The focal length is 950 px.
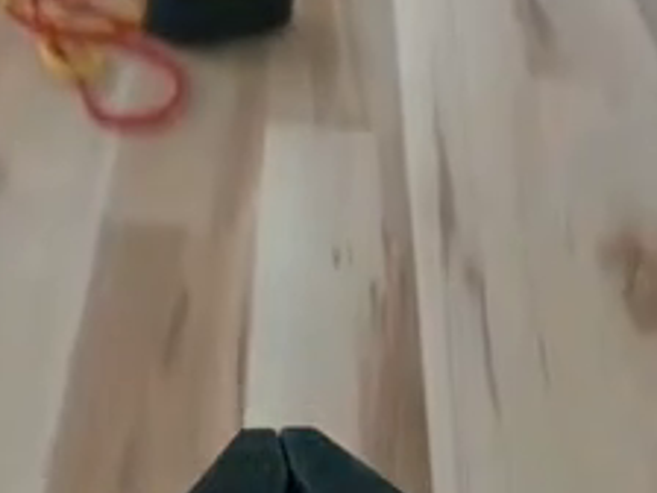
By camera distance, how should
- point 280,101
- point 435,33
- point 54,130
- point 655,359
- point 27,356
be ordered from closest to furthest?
point 27,356 → point 655,359 → point 54,130 → point 280,101 → point 435,33

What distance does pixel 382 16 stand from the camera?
0.352 metres

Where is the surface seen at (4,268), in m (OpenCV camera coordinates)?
(-0.087, 0.006, 0.247)

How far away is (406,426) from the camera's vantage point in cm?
23.1

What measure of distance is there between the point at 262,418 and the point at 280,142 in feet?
0.335

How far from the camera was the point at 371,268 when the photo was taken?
26.5 centimetres

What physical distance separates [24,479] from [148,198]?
3.78 inches

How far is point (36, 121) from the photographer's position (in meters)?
0.290

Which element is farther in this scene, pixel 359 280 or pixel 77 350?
pixel 359 280

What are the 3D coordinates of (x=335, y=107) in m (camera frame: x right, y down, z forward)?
(0.001, -0.044, 0.312)

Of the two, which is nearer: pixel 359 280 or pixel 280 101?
pixel 359 280

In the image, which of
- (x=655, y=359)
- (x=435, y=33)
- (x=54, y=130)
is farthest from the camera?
(x=435, y=33)

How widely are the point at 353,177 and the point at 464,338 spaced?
2.57 inches

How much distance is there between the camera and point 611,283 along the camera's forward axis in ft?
0.898

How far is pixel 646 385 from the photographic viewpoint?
249mm

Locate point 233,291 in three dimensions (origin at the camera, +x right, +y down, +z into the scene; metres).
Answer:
(-0.026, 0.012, 0.252)

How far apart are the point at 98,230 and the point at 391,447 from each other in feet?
0.331

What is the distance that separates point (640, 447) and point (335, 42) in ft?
0.564

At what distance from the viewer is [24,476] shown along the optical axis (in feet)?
0.674

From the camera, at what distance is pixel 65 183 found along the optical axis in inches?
10.74

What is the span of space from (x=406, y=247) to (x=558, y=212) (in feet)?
0.163

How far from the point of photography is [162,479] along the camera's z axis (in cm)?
21.0

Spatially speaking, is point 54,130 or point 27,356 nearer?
point 27,356
